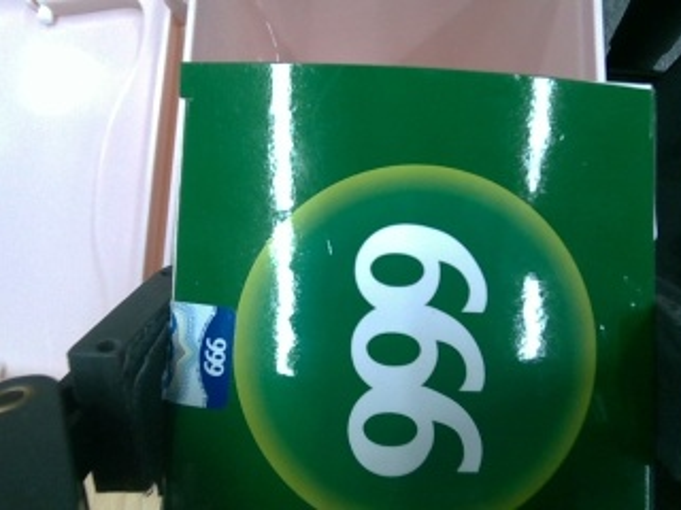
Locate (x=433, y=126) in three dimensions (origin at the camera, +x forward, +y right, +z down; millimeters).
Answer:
(73, 15, -21)

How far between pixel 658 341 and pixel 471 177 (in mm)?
40

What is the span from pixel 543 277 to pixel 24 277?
21.2 cm

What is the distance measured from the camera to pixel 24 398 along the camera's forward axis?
0.06 metres

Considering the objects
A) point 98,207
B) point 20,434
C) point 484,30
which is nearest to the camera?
point 20,434

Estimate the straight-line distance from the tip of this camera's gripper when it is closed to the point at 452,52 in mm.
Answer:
207

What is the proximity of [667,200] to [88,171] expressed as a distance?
0.33m

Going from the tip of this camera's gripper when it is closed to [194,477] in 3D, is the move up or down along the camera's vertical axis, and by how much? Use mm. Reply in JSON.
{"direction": "down", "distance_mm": 29}

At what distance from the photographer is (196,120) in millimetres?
74

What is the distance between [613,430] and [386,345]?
39 millimetres

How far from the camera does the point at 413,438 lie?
7.1cm

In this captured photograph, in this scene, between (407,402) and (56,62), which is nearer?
(407,402)

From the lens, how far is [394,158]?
0.240 ft

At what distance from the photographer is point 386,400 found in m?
0.07

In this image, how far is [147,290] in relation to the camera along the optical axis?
0.265 feet

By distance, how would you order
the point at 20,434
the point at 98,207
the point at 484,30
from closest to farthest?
1. the point at 20,434
2. the point at 98,207
3. the point at 484,30

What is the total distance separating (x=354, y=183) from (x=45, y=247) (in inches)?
7.20

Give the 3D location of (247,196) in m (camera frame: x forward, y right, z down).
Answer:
(0.073, -0.015, -0.009)

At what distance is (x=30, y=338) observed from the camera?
0.19 meters

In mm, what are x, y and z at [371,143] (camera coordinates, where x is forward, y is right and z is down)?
(73, 5, -18)

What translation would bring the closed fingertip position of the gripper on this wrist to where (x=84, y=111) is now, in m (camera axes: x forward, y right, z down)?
(0.097, -0.129, -0.072)

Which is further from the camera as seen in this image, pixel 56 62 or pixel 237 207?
pixel 56 62

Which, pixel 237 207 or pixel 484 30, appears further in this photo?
pixel 484 30

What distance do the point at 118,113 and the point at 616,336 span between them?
211 mm

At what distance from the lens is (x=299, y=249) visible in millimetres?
73

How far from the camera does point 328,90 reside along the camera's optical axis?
0.241 feet

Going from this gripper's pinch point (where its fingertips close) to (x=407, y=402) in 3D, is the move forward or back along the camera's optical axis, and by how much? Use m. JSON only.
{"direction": "back", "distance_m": 0.041}
